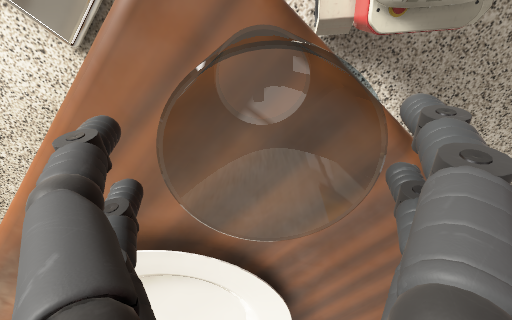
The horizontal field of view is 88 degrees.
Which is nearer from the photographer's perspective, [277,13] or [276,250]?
[277,13]

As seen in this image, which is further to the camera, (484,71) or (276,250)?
(484,71)

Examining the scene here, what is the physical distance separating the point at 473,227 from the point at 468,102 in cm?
127.0

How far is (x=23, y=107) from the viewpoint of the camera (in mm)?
1025

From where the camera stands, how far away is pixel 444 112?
0.10m

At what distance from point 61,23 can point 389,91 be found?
1134 mm

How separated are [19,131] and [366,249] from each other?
1353 millimetres

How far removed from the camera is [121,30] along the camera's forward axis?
16.7 cm

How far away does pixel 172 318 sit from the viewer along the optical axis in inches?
13.09

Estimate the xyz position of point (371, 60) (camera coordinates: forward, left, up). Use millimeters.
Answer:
(944, -409, 352)

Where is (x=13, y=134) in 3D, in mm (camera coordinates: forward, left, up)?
(1084, 986, 104)

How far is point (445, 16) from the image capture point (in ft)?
2.17

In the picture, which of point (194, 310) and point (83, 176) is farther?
point (194, 310)

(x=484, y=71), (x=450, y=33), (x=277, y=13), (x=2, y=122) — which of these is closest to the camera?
(x=277, y=13)

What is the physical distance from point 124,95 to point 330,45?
880mm

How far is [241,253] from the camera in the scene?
27.8 cm

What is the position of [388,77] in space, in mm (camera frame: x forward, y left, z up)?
(976, -485, 302)

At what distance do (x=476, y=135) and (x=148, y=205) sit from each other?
236 millimetres

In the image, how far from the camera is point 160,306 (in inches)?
12.53

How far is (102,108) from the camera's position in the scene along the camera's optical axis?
19.4 cm

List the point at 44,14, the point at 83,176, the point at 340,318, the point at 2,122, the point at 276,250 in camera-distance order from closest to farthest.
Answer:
the point at 83,176, the point at 276,250, the point at 340,318, the point at 44,14, the point at 2,122

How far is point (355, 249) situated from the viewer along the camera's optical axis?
276mm

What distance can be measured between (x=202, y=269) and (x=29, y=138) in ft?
4.01
